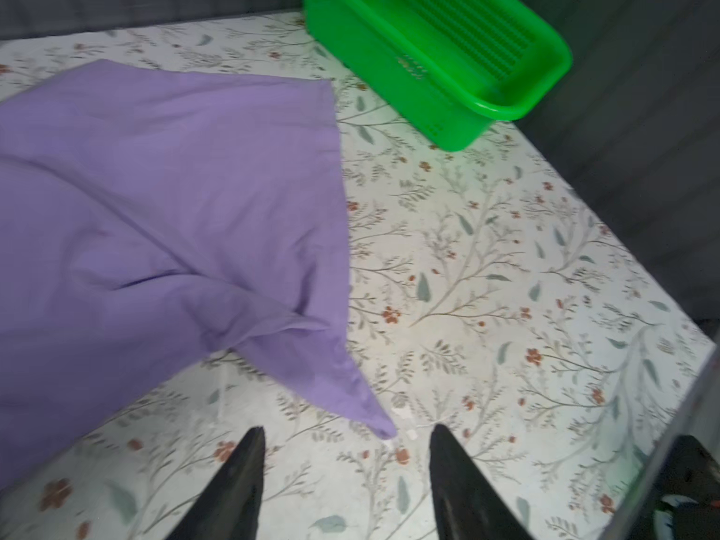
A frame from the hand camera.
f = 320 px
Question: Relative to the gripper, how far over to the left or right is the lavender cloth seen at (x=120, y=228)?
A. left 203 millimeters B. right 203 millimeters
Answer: A. left 203 millimeters

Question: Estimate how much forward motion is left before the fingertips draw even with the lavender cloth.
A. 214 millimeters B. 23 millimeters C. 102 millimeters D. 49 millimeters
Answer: A. 214 millimeters

